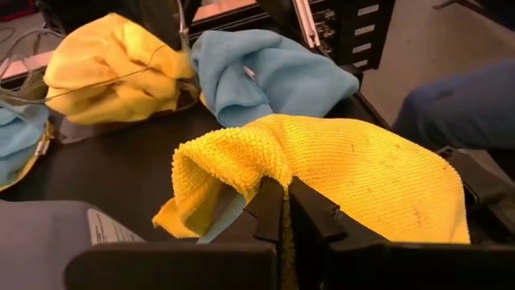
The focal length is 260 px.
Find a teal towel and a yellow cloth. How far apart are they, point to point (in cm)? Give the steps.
Teal towel: at (298, 84), depth ≈ 31.8 cm
Yellow cloth: at (106, 51), depth ≈ 32.6 cm
Gap in the image plane ≈ 24.4 cm
Depth gap = 32.6 − 31.8 = 0.8 cm
Straight-line distance = √(gap in the image plane² + depth gap²) = √(24.4² + 0.8²) = 24.4 cm
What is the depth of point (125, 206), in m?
0.304
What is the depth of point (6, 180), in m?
0.342
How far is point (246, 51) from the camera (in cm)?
32.4
